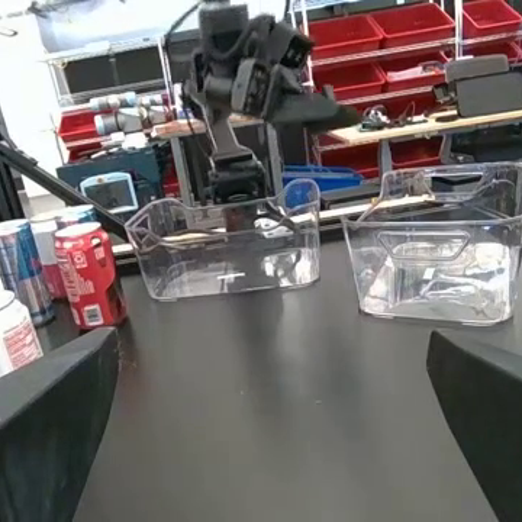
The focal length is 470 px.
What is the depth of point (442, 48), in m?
3.111
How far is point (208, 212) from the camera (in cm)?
61.6
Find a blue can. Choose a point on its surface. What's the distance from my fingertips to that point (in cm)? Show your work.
Where the fingertips would meet: pixel (274, 345), depth ≈ 10.9 cm
Blue can: pixel (12, 239), depth ≈ 59.1 cm
Forward = object depth - fingertip depth = 59.1 - 10.9 = 48.2 cm
Right of the fingertips ≈ -28.5 cm
Down from the fingertips ≈ -5.1 cm
Distance = √(forward² + right² + down²) = √(48.2² + (-28.5)² + (-5.1)²) = 56.2 cm
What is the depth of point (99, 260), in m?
0.549
